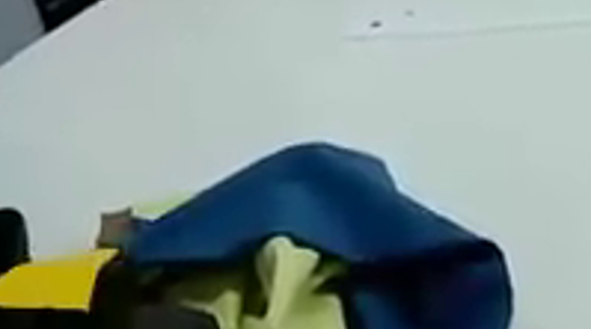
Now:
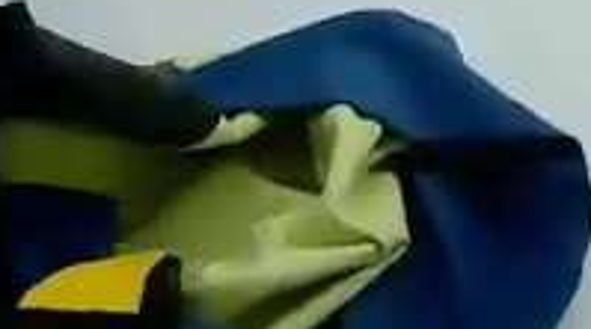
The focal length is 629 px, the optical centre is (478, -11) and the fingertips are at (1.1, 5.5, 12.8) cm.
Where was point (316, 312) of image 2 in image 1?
out of view
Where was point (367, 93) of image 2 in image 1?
[303, 223]
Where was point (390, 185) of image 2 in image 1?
[332, 305]
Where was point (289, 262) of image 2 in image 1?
out of view
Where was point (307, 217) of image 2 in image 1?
out of view
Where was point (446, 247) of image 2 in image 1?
out of view
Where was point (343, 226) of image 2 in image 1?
out of view
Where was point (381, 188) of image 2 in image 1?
[323, 308]
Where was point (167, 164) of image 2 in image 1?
[133, 301]
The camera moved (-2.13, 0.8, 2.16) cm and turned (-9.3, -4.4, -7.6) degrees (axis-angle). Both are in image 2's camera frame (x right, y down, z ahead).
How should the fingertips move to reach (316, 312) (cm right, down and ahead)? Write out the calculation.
In image 1: out of view, so can't triangulate
Estimated depth ≈ 16.8 cm
Right of the camera ≈ -4.9 cm
Down from the camera ≈ 9.8 cm
From the fingertips = (right, down, depth) − fingertips = (-4.9, 9.8, 16.8) − (1.1, 5.5, 12.8) = (-6.0, 4.3, 4.0) cm
If I closed now, would that point be between the fingertips? no
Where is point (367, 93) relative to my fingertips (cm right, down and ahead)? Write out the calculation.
In image 1: (303, 223)
Lens distortion: too large to triangulate
Estimated depth ≈ 23.1 cm
Right of the camera = (x − centre x) × depth / focal length = (367 − 478) × 23.1 / 629 = -4.1 cm
Down from the camera = (y − centre y) × depth / focal length = (93 − (-11)) × 23.1 / 629 = 3.8 cm
From the fingertips = (right, down, depth) − fingertips = (-4.1, 3.8, 23.1) − (1.1, 5.5, 12.8) = (-5.2, -1.7, 10.3) cm
If I closed now, would that point be between the fingertips? no
